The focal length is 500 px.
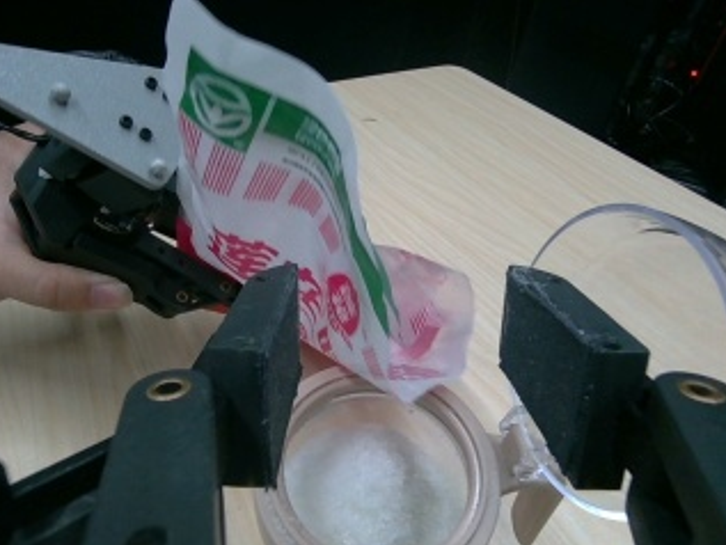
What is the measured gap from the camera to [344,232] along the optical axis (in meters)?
0.146

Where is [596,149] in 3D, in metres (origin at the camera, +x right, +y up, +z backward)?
(0.256, 0.135, -0.546)

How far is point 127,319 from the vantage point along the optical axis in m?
0.314

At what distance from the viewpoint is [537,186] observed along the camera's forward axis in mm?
477

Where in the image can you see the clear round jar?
(379,472)

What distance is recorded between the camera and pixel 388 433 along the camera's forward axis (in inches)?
7.08

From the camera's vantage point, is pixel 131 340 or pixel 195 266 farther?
pixel 131 340

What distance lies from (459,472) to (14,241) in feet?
0.654

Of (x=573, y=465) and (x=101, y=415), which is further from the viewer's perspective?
(x=101, y=415)

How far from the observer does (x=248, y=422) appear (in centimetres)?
7.2

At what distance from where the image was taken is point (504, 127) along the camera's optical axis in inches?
22.43

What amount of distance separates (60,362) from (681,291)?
307 mm

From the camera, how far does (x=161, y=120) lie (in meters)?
0.172

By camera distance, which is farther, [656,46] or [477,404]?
[656,46]

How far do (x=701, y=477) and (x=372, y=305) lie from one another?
107mm

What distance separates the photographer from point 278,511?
144 mm

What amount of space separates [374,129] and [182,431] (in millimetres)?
508

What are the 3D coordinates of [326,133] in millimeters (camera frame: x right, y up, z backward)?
(-10, 37, -132)
